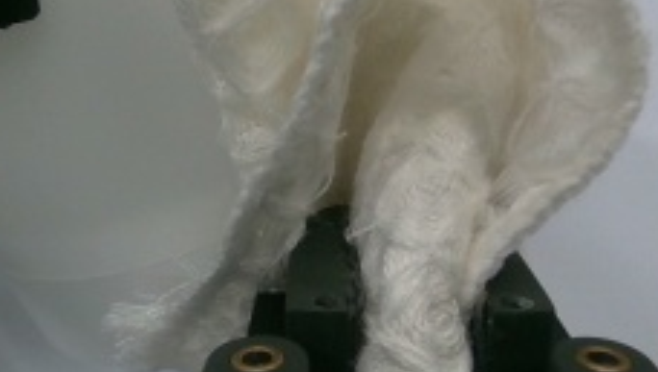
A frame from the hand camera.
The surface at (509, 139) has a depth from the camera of 93 mm.
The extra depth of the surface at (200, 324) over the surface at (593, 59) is 26 mm.
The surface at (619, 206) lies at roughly 212 mm from the camera.
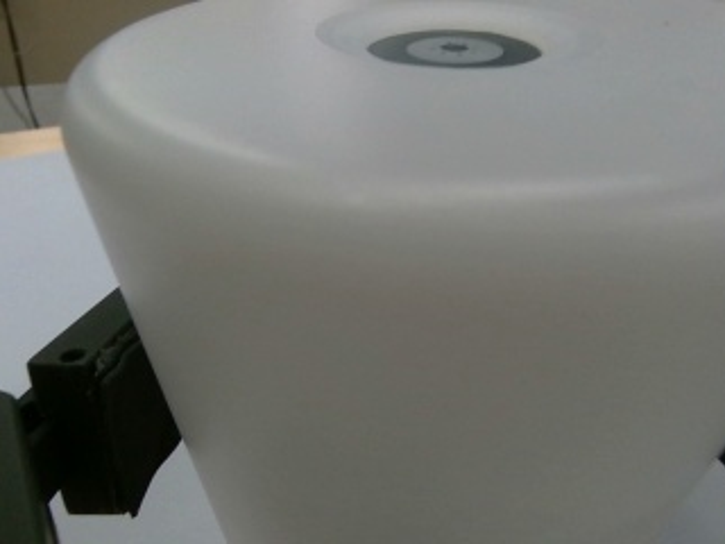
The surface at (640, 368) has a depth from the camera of 49 mm.
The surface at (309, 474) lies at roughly 62 mm from the camera.
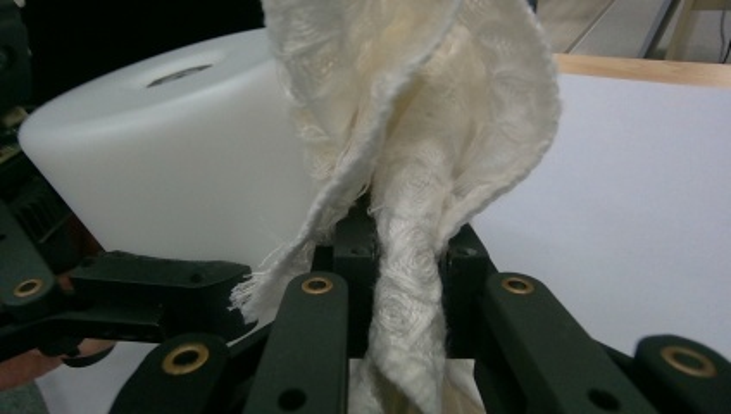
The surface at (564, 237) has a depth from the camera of 241 mm.
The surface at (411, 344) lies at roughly 73 mm from the camera.
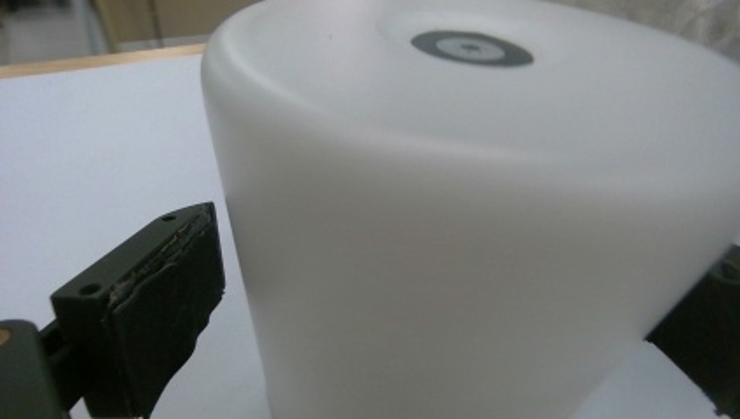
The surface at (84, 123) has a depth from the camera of 257 mm.
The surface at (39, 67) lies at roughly 359 mm from the camera.
